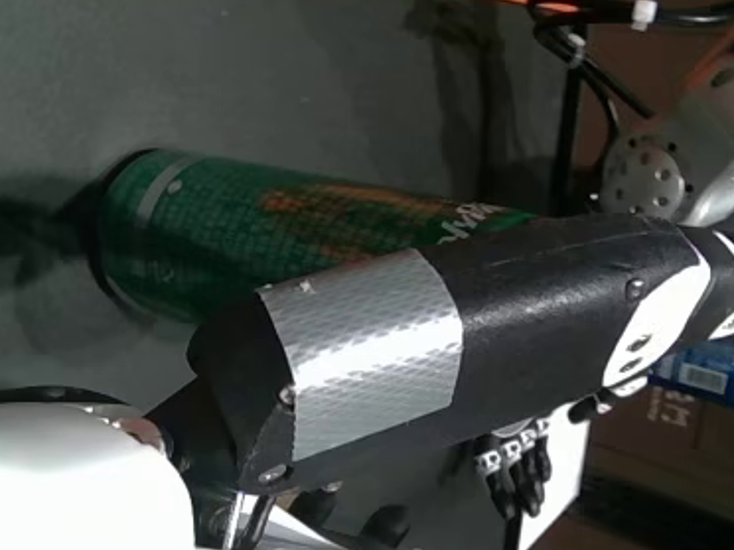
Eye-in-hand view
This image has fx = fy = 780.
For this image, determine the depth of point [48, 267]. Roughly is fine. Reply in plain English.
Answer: Looks like 22 centimeters.
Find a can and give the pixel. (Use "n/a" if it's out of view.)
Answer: [322, 223]
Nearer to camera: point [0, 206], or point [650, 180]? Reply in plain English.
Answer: Point [0, 206] is the nearer one.
